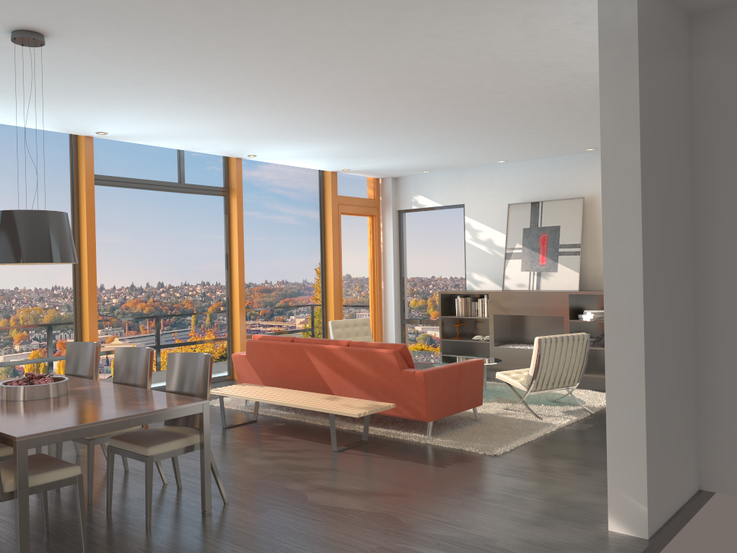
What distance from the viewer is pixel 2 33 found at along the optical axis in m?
4.53

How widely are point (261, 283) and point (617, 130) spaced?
7.09 meters

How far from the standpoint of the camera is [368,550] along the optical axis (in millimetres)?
3641

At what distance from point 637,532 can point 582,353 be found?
3.24m

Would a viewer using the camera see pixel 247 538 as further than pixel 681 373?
No

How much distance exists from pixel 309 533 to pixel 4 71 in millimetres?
4259

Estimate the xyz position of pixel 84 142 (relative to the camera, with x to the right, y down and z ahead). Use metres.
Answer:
(-3.29, -1.56, 7.84)

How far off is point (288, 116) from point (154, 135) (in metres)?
1.82

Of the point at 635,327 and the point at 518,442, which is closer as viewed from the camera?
the point at 635,327

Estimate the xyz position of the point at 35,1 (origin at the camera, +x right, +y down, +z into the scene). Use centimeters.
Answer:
(-198, -163, 401)

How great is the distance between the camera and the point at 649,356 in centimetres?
376

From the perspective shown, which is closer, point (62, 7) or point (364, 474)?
point (62, 7)

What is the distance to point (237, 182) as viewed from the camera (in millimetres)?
9543

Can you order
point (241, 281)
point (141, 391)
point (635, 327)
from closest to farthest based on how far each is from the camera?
point (635, 327) → point (141, 391) → point (241, 281)

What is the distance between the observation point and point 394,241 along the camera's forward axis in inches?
469

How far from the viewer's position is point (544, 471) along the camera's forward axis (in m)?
4.96

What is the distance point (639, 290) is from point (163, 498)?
10.9ft

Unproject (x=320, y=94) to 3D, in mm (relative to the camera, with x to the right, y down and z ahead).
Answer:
(-448, -1683, 6254)

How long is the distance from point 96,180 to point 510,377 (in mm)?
5342

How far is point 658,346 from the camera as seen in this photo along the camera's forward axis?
3873 millimetres

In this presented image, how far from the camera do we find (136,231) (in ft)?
28.1

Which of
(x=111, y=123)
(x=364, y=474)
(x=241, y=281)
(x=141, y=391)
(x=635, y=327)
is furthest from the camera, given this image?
(x=241, y=281)

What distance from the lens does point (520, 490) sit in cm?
457
